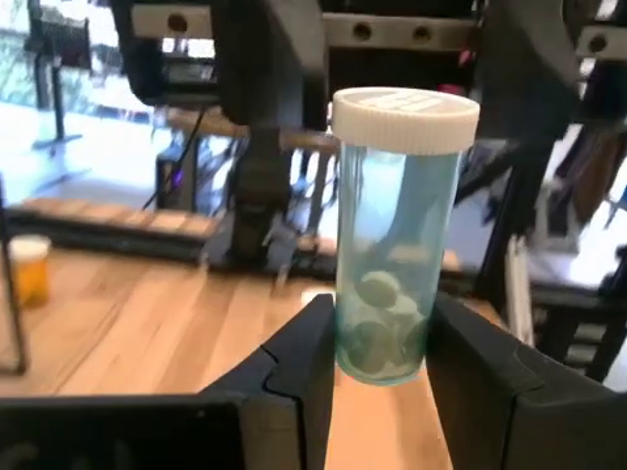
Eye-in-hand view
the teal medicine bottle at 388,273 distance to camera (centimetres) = 8.4
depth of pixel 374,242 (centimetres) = 8.2
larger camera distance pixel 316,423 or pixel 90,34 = pixel 90,34
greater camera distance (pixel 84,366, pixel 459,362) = pixel 84,366
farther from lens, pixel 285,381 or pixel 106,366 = pixel 106,366
